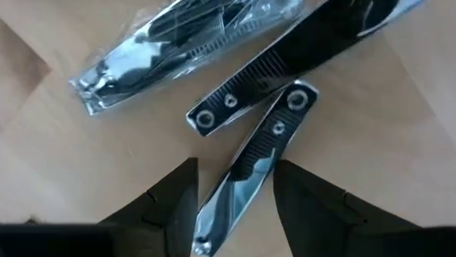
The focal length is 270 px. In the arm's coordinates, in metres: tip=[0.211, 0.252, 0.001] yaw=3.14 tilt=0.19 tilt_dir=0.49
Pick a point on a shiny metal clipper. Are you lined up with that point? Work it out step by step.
Shiny metal clipper: pixel (253, 167)
Where the gripper would land: (234, 168)
Error right in the picture ≈ 0.007 m
Error up in the picture ≈ 0.007 m
Picture right, in the arm's axes = (cos(yaw), sin(yaw)) = (cos(3.14), sin(3.14)) = (-1.000, 0.002)
Picture up, in the arm's axes = (-sin(yaw), cos(yaw)) = (-0.002, -1.000)
Move = error right · picture right + error up · picture up = 0.007 · (-1.000, 0.002) + 0.007 · (-0.002, -1.000) = (-0.007, -0.007) m
New position = tip + move = (0.211, 0.252) + (-0.007, -0.007) = (0.204, 0.245) m
Distance to move = √((-0.007)² + (-0.007)²) = 0.010 m
Lined up (within 0.02 m)? 0.010 < 0.02, so yes
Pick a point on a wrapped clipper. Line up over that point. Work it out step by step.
Wrapped clipper: pixel (186, 40)
Where the gripper would land: (234, 168)
Error right in the picture ≈ -0.017 m
Error up in the picture ≈ 0.050 m
Picture right, in the arm's axes = (cos(yaw), sin(yaw)) = (cos(3.14), sin(3.14)) = (-1.000, 0.002)
Picture up, in the arm's axes = (-sin(yaw), cos(yaw)) = (-0.002, -1.000)
Move = error right · picture right + error up · picture up = -0.017 · (-1.000, 0.002) + 0.050 · (-0.002, -1.000) = (0.017, -0.050) m
New position = tip + move = (0.211, 0.252) + (0.017, -0.050) = (0.228, 0.202) m
Distance to move = √(0.017² + (-0.050)²) = 0.053 m
Lined up before the move (within 0.02 m)? 0.053 ≥ 0.02, so no
